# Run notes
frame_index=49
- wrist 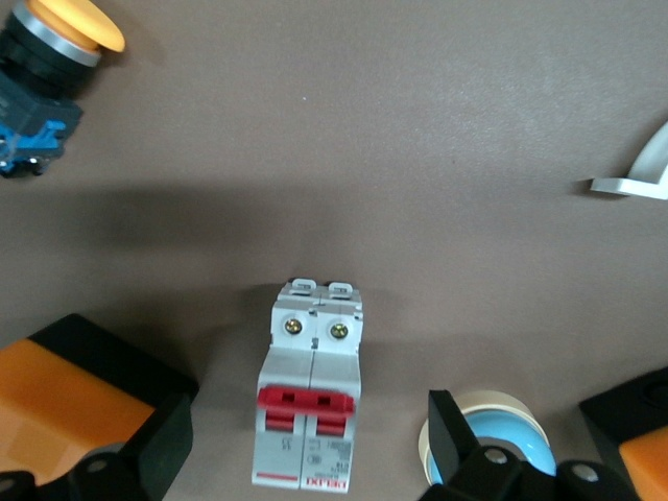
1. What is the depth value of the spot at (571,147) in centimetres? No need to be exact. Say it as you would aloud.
Eighteen centimetres.
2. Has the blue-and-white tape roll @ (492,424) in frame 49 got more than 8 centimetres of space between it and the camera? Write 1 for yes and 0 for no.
1
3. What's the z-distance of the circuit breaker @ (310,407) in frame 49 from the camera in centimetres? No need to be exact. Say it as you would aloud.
Thirteen centimetres.
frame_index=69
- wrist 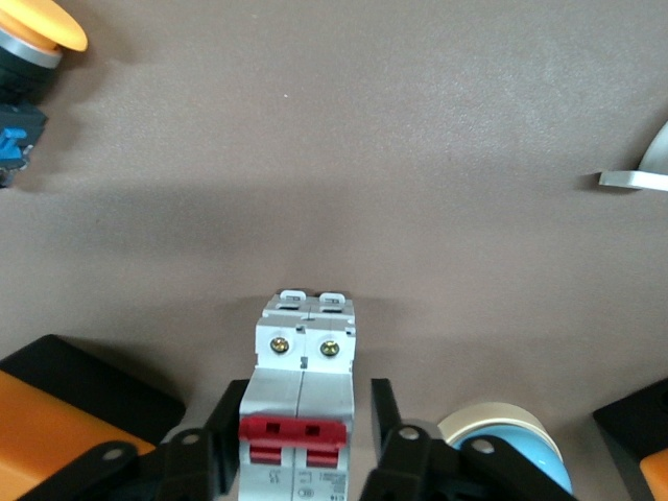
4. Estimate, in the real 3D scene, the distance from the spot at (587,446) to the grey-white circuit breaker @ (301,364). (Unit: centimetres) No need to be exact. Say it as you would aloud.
Sixteen centimetres.
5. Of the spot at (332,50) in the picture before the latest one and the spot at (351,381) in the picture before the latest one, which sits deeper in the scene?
The spot at (332,50) in the picture before the latest one.
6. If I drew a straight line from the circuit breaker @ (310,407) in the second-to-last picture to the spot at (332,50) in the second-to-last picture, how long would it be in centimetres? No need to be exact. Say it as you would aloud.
Fourteen centimetres.
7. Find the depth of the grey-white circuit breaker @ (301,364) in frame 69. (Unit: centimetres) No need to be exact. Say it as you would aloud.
Fourteen centimetres.
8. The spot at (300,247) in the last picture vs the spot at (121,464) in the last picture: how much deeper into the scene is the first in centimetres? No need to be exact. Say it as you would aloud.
Eight centimetres.
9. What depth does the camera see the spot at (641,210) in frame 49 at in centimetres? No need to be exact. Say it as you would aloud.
Nineteen centimetres.
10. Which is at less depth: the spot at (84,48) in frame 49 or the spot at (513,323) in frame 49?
The spot at (84,48) in frame 49.
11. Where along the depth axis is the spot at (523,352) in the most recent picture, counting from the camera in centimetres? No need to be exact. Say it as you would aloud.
Nineteen centimetres.
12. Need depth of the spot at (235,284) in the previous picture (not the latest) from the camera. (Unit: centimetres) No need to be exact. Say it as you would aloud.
Twenty centimetres.
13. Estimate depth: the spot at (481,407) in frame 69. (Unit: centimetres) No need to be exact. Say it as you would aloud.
Nineteen centimetres.
